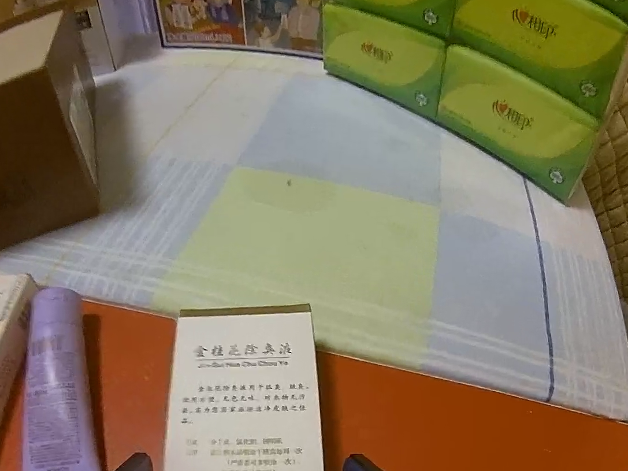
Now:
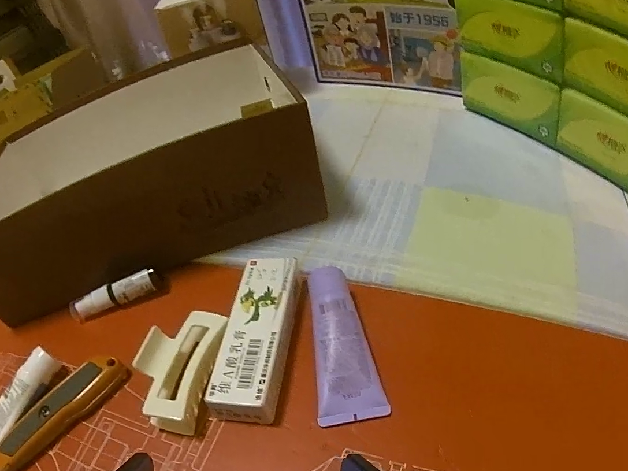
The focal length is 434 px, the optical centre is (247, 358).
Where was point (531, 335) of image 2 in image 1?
[340, 386]
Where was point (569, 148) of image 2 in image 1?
[455, 121]
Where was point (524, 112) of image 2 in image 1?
[398, 75]
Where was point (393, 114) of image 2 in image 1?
[231, 80]
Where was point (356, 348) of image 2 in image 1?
[66, 406]
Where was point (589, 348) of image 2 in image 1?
[435, 407]
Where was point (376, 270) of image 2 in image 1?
[133, 285]
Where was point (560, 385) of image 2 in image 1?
hidden
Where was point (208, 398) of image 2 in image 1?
out of view
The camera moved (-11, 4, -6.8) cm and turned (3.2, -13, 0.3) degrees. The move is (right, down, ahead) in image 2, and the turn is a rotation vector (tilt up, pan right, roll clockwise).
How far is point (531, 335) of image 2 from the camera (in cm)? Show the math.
Same point in image 1: (340, 386)
Lens distortion: too large to triangulate
Depth ≈ 25.7 cm
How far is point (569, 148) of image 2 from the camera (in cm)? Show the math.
Same point in image 1: (455, 121)
Lens distortion: too large to triangulate
Depth ≈ 32.3 cm
